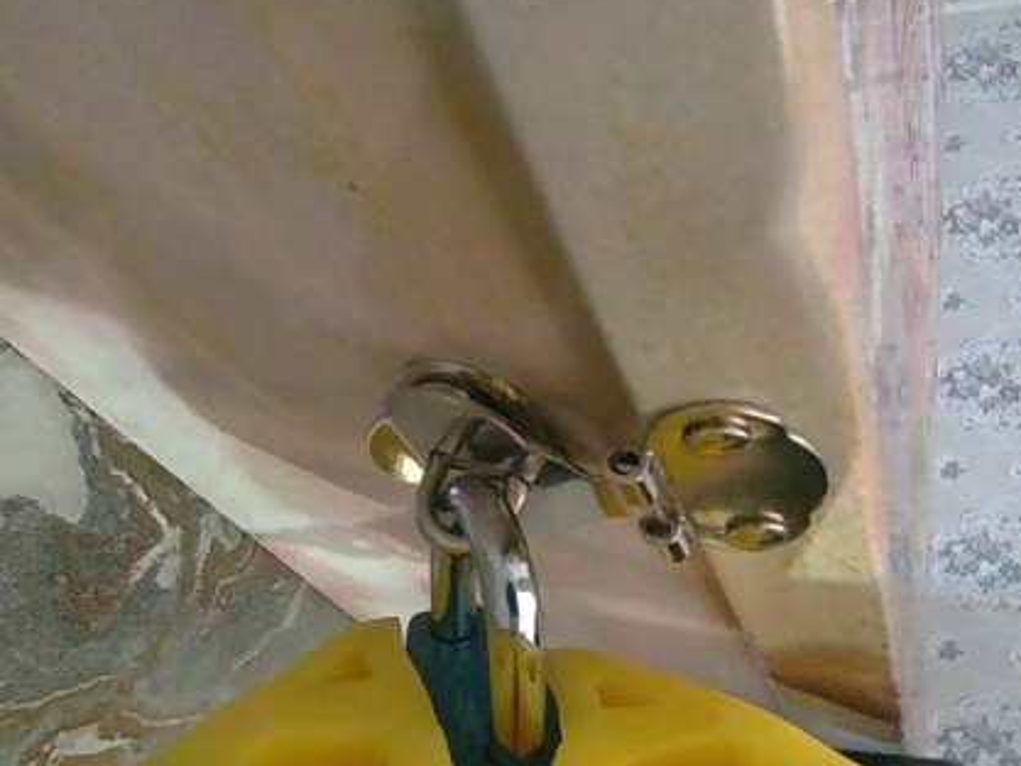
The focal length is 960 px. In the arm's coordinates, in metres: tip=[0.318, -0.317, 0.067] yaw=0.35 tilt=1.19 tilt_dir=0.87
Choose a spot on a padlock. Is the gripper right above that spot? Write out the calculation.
Padlock: pixel (471, 693)
Where the gripper would land: (108, 638)
Offset right in the image ≈ -0.009 m, after correcting for the viewing angle (in raw pixels, the point is right of the landing spot)
Offset up in the image ≈ 0.004 m
Image right, in the arm's axes = (cos(yaw), sin(yaw)) = (cos(0.35), sin(0.35)) = (0.939, 0.343)
Image up, in the arm's axes = (-sin(yaw), cos(yaw)) = (-0.343, 0.939)
Move = offset right * image right + offset up * image up = -0.009 * (0.939, 0.343) + 0.004 * (-0.343, 0.939) = (-0.010, 0.001) m
New position = tip + move = (0.318, -0.317) + (-0.010, 0.001) = (0.308, -0.316) m
Length of the move = sqrt((-0.010)^2 + 0.001^2) = 0.010 m
Lined up (within 0.02 m)? 0.010 < 0.02, so yes
